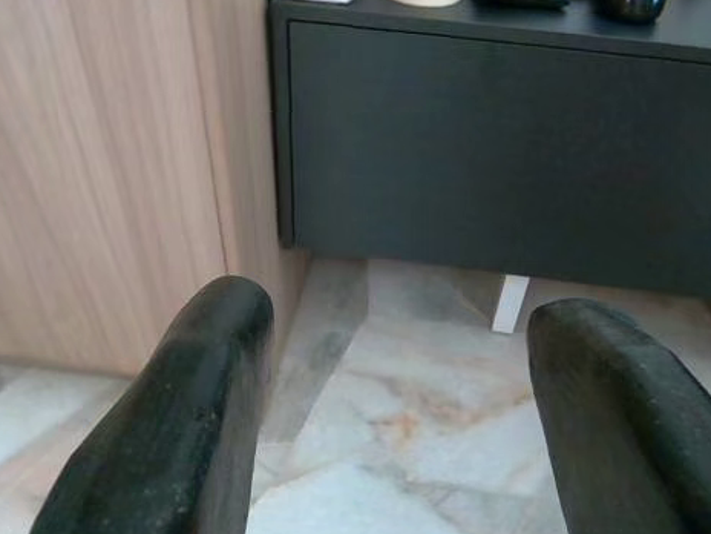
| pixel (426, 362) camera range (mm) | 996 |
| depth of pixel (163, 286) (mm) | 726 |
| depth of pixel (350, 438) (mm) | 889 |
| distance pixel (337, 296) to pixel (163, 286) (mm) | 419 |
